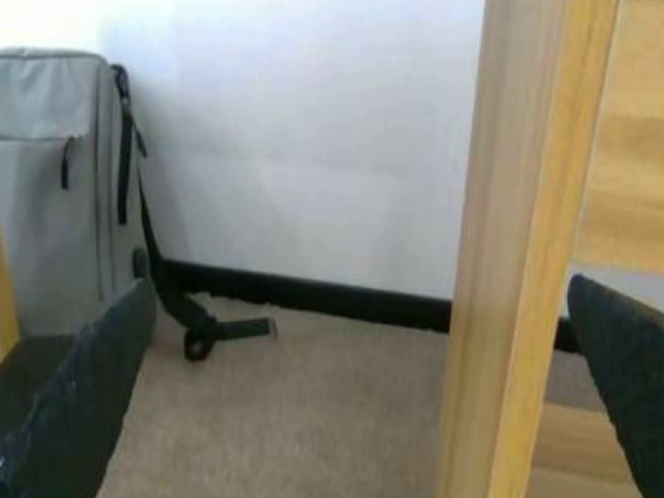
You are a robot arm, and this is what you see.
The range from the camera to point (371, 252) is 95.4 centimeters.
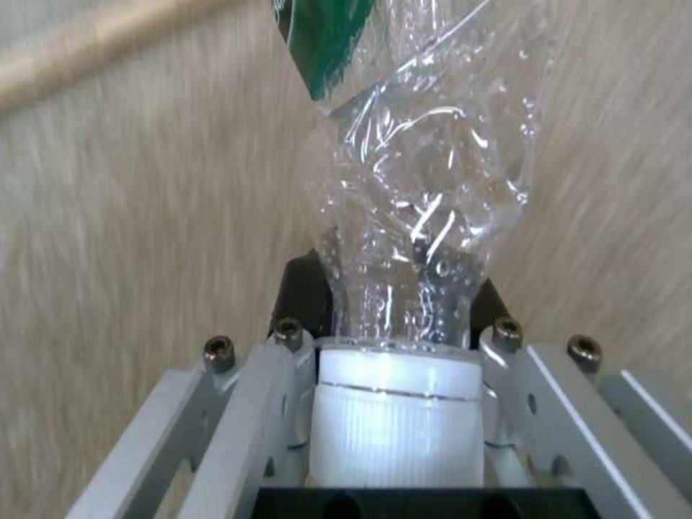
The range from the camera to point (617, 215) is 20.4 centimeters.
